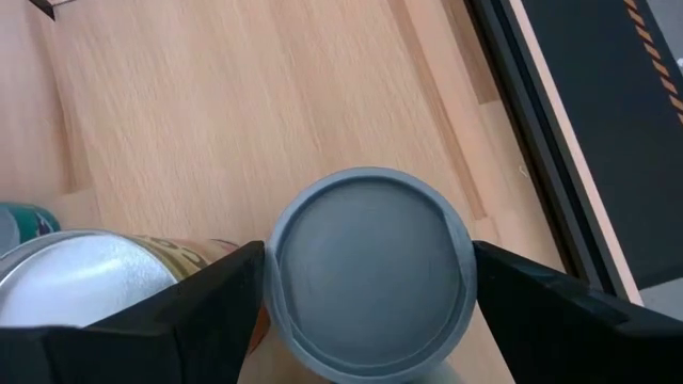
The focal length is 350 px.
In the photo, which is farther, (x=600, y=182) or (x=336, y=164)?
(x=600, y=182)

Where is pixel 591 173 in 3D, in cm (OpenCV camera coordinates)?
(17.4, -1.4, 23.6)

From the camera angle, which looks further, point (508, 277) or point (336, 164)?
point (336, 164)

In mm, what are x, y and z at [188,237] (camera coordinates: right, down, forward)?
(-84, 24, 192)

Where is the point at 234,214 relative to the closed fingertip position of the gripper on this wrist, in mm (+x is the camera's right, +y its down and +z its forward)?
(-69, -7, 84)

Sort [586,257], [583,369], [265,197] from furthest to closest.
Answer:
[586,257] → [265,197] → [583,369]

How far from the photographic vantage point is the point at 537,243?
231 millimetres

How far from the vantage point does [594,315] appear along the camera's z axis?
6.2 cm

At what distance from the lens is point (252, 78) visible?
205 millimetres

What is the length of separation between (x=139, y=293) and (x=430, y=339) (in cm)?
8.5

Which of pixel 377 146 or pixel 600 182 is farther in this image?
pixel 600 182

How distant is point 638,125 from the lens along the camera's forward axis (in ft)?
0.796

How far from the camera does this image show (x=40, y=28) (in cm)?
26.4

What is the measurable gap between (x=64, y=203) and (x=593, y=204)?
1.193 feet

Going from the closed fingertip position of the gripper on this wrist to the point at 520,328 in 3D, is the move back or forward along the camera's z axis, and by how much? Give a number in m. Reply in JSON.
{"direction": "back", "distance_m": 0.027}

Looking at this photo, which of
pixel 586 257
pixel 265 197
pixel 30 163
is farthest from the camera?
pixel 30 163

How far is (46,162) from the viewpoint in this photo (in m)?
0.248

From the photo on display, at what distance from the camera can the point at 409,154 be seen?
0.198m

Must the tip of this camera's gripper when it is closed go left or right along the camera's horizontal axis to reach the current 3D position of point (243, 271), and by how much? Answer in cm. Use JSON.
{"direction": "left", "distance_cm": 3.4}

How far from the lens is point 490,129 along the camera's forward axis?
0.242 m

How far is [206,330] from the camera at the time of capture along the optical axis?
0.068m

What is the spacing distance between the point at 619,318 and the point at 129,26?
0.266 meters

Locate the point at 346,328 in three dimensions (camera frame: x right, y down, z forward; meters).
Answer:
(0.002, 0.041, 0.105)

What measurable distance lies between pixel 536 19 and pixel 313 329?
0.272 meters

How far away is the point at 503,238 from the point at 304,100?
15.8 cm

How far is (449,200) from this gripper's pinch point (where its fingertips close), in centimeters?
10.2

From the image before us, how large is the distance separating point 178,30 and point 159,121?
2.32 inches
